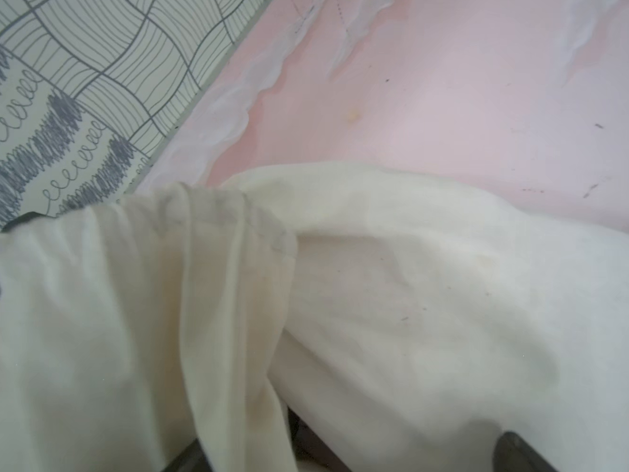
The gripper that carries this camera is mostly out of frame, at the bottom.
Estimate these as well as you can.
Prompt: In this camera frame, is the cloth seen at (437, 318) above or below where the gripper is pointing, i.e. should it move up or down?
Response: up

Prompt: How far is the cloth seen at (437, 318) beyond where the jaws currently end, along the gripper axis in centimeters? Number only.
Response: 3.0

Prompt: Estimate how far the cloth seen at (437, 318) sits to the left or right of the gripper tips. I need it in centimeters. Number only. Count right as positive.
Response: +2.8

